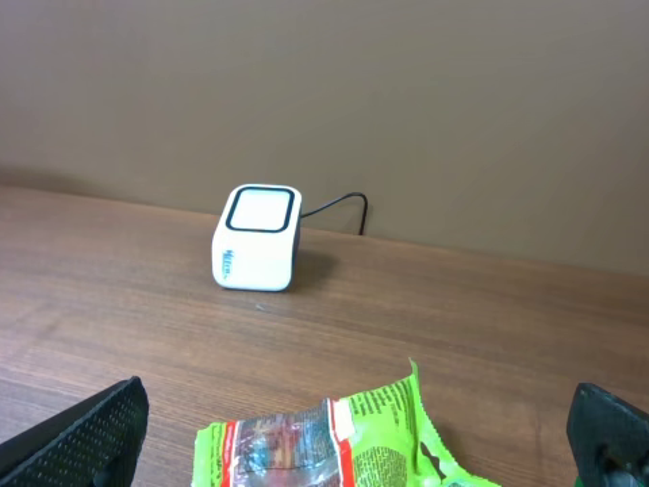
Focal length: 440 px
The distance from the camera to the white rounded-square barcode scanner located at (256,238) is forty-eight centimetres.
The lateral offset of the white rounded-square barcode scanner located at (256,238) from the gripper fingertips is eleven centimetres to the left.
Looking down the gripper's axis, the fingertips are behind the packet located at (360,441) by twelve centimetres.
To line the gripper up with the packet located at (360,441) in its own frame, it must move fifteen centimetres down.
